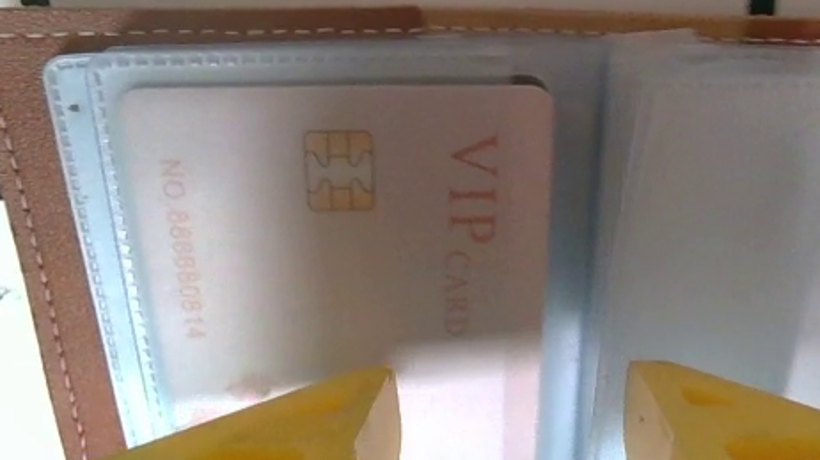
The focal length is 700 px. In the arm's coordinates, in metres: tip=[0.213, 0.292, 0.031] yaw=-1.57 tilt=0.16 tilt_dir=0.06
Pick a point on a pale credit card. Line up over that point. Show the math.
Pale credit card: at (338, 228)
Spot straight below the gripper: (511, 362)
Gap right in the picture ≈ -0.022 m
Gap up in the picture ≈ 0.022 m
Picture right, in the arm's axes = (cos(yaw), sin(yaw)) = (cos(-1.57), sin(-1.57)) = (0.001, -1.000)
Picture up, in the arm's axes = (-sin(yaw), cos(yaw)) = (1.000, 0.001)
Move = gap right · picture right + gap up · picture up = -0.022 · (0.001, -1.000) + 0.022 · (1.000, 0.001) = (0.022, 0.022) m
Target = tip + move = (0.213, 0.292) + (0.022, 0.022) = (0.235, 0.314) m
Length of the move = √(0.022² + 0.022²) = 0.031 m
Lined up before moving (within 0.02 m)? 0.031 ≥ 0.02, so no
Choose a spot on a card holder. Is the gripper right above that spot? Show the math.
Card holder: at (18, 228)
Spot straight below the gripper: (511, 362)
Gap right in the picture ≈ -0.070 m
Gap up in the picture ≈ 0.021 m
Picture right, in the arm's axes = (cos(yaw), sin(yaw)) = (cos(-1.57), sin(-1.57)) = (0.001, -1.000)
Picture up, in the arm's axes = (-sin(yaw), cos(yaw)) = (1.000, 0.001)
Move = gap right · picture right + gap up · picture up = -0.070 · (0.001, -1.000) + 0.021 · (1.000, 0.001) = (0.021, 0.070) m
Target = tip + move = (0.213, 0.292) + (0.021, 0.070) = (0.234, 0.362) m
Length of the move = √(0.021² + 0.070²) = 0.073 m
Lined up (within 0.02 m)? 0.073 ≥ 0.02, so no
